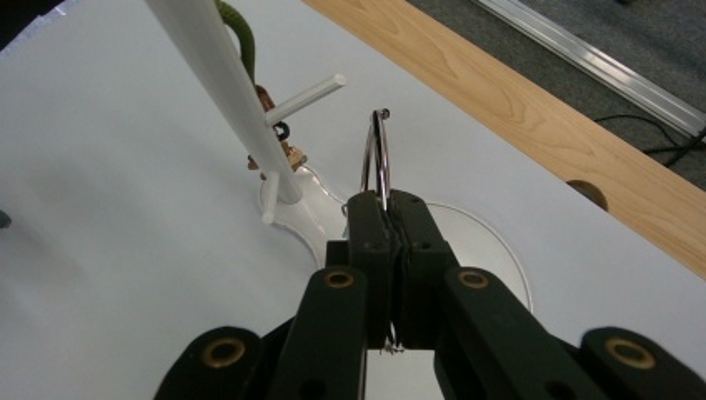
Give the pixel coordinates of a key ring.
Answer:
(378,159)

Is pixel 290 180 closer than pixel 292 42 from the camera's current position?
Yes

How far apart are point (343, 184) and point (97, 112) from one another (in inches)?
10.30

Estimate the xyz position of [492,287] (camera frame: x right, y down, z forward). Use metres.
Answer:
(0.027, 0.017, 0.070)

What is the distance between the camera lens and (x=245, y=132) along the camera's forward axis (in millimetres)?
195

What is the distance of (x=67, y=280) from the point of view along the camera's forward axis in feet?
1.030

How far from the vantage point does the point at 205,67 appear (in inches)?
5.60

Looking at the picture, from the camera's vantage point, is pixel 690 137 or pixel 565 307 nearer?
pixel 565 307

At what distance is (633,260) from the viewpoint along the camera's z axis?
303 millimetres

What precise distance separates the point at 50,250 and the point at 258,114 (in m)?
0.275

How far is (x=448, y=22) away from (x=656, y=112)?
65.5cm

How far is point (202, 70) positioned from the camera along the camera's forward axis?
144 millimetres

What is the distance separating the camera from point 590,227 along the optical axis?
0.312m

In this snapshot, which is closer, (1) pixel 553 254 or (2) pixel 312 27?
(1) pixel 553 254

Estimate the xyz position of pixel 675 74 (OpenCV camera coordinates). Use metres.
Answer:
(0.958, -0.372, 1.068)

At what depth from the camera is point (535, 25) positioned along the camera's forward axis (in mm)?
1117

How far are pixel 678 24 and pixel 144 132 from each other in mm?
1515

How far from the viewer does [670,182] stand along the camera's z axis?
34.2 cm
